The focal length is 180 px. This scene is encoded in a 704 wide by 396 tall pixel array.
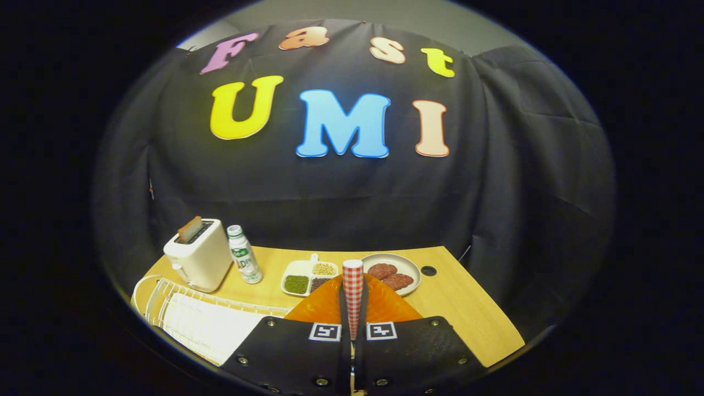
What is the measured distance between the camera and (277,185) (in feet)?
2.056

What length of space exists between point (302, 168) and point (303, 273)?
41.7 cm

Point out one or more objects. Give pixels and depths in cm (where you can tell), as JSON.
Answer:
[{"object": "white dish rack", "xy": [182, 313]}, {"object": "orange plate", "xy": [384, 304]}, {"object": "wooden table", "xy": [467, 313], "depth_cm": 30.7}]

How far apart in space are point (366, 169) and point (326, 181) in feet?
0.525

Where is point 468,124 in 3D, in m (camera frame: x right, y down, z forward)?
(0.565, -0.472, 0.695)

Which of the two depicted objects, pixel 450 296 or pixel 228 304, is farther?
pixel 450 296

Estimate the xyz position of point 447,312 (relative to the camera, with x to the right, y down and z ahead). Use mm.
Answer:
(224, 304, 326)

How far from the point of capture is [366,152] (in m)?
0.669

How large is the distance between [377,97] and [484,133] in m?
0.574

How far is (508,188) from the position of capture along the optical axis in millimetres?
600

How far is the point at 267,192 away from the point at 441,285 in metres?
0.697

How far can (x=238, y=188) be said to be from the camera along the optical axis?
59.1cm

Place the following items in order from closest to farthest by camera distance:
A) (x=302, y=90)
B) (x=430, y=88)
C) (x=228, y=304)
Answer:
(x=228, y=304) < (x=302, y=90) < (x=430, y=88)

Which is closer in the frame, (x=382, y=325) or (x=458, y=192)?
(x=382, y=325)

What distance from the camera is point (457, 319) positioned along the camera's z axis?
0.975ft

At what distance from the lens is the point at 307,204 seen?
67.1 centimetres

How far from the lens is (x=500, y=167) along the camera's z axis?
632 millimetres

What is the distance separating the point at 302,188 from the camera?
0.651m
